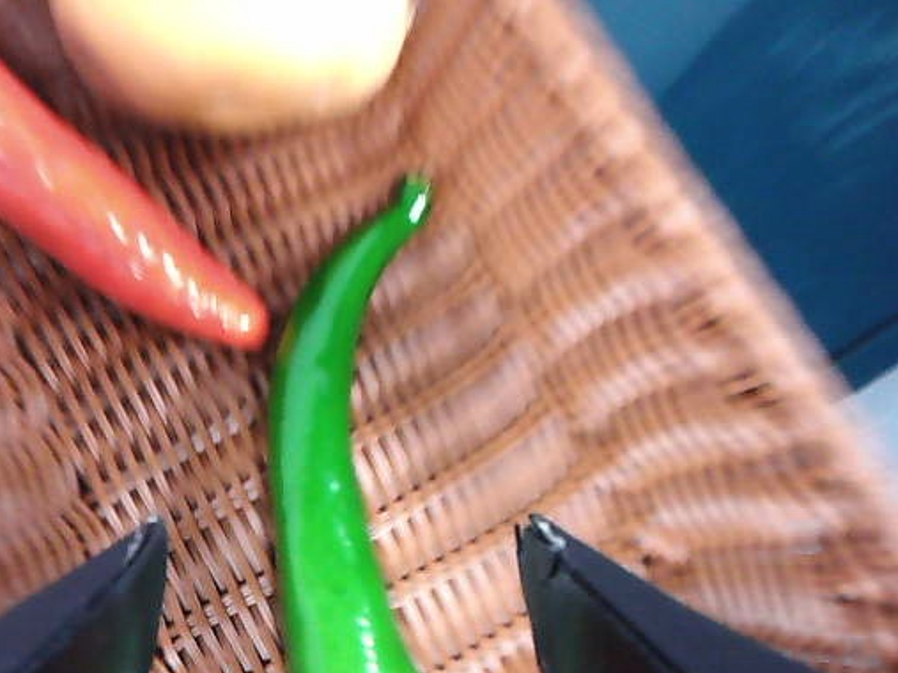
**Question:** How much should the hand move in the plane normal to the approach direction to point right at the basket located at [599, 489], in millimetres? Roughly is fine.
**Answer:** right by 72 mm, down by 38 mm

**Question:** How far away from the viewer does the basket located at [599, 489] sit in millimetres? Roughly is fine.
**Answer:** 231 mm

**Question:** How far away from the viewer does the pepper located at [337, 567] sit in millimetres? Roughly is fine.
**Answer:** 199 mm

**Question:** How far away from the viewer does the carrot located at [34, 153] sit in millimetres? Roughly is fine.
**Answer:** 201 mm

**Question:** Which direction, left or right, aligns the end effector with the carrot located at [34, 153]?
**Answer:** left

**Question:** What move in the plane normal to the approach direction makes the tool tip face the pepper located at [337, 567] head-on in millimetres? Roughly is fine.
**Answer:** left by 2 mm, down by 41 mm

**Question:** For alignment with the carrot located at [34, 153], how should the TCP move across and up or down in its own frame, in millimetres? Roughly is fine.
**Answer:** left by 78 mm, up by 55 mm

